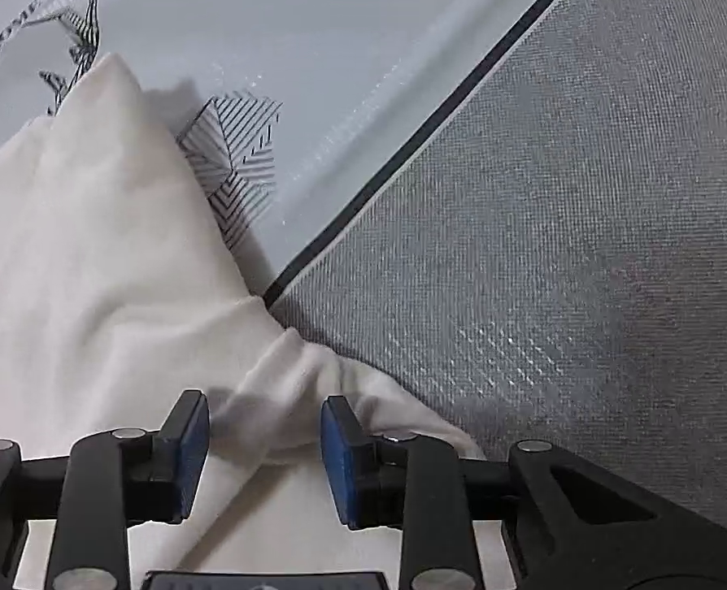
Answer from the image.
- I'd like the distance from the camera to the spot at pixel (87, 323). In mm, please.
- Approx. 172 mm
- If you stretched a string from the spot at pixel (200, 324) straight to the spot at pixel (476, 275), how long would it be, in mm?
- Approx. 79 mm
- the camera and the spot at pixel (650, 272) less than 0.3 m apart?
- Yes
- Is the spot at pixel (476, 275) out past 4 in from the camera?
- Yes
